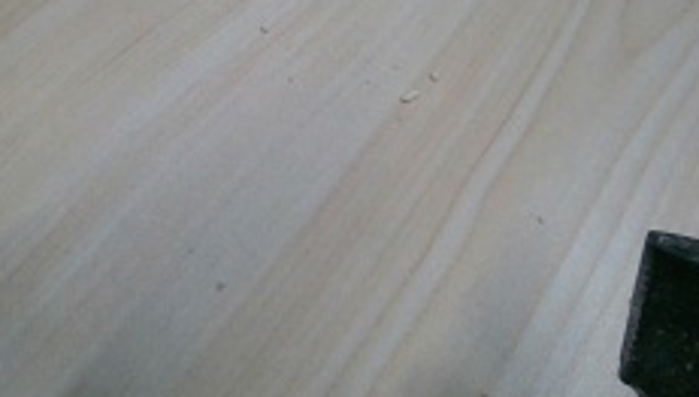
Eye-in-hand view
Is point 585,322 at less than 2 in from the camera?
no
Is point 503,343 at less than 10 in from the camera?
yes
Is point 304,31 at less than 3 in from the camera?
no
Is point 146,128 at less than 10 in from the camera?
yes
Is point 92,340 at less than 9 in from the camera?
yes
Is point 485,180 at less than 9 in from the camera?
yes
